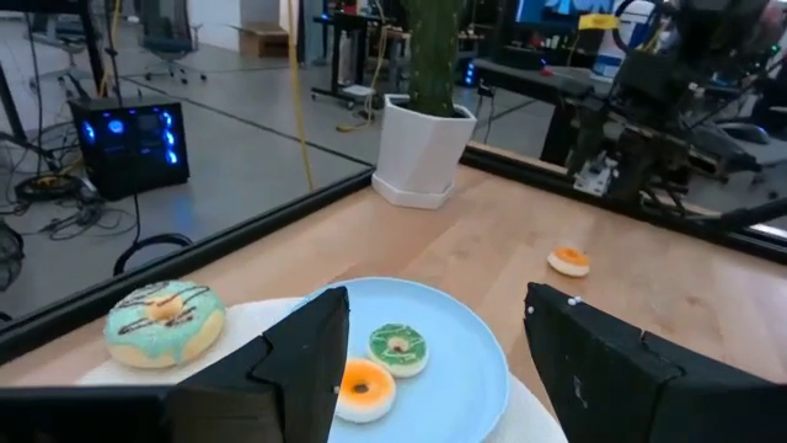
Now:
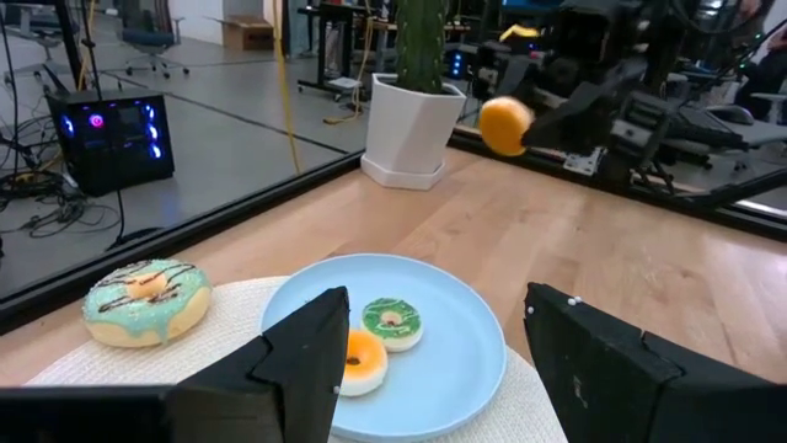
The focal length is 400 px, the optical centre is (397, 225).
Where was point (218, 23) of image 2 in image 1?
[235, 31]
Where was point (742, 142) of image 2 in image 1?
[755, 163]
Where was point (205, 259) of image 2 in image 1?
[219, 279]
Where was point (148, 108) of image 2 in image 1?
[165, 115]
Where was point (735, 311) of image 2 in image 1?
[743, 342]
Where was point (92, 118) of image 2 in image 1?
[112, 125]
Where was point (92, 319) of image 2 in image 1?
[112, 341]
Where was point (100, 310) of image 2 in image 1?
[120, 332]
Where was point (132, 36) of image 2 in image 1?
[152, 42]
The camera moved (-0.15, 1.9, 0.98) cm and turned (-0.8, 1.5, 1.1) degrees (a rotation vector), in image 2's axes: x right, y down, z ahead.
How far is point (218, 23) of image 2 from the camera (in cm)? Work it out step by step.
Match in image 1: (235, 31)
Lens distortion: small
With the camera's turn undone = (235, 31) rotated by (0.8, -1.5, -1.1) degrees = (218, 25)
Parallax in y = 25 - 23 = 2 px, too small to triangulate
Depth ≈ 545.9 cm
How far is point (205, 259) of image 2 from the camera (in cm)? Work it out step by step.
Match in image 1: (219, 279)
Lens distortion: small
With the camera's turn undone = (219, 279) rotated by (0.8, -1.5, -1.1) degrees = (208, 277)
Parallax in y = 277 - 259 = 18 px
Pixels from centre = 277 - 225 = 52 px
Depth = (focal length · move down - pixels from centre · move ahead) / parallax = (400 · 1.9 - 52 · 0.98) / 18 = (760 - 50.96) / 18 = 709.04 / 18 = 39.4 cm
